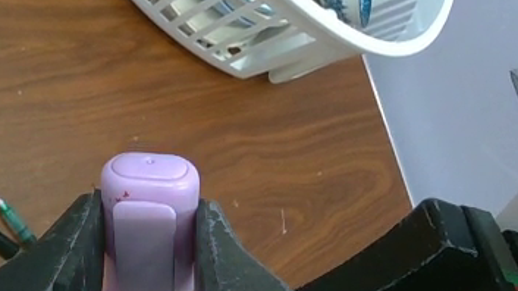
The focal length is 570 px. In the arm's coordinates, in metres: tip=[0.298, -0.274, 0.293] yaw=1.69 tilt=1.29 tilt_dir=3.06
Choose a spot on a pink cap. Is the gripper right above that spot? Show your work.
Pink cap: at (150, 203)
Going straight down, the gripper lands at: (149, 212)
Gap right in the picture ≈ -0.009 m
Gap up in the picture ≈ -0.002 m
Picture right, in the arm's axes = (cos(yaw), sin(yaw)) = (cos(1.69), sin(1.69)) = (-0.119, 0.993)
Picture up, in the arm's axes = (-sin(yaw), cos(yaw)) = (-0.993, -0.119)
Move = gap right × picture right + gap up × picture up = -0.009 × (-0.119, 0.993) + (-0.002) × (-0.993, -0.119) = (0.003, -0.009) m
Goal = tip + move = (0.298, -0.274) + (0.003, -0.009) = (0.301, -0.283) m
Length of the move = √(0.003² + (-0.009)²) = 0.009 m
Lined up (within 0.02 m)? 0.009 < 0.02, so yes
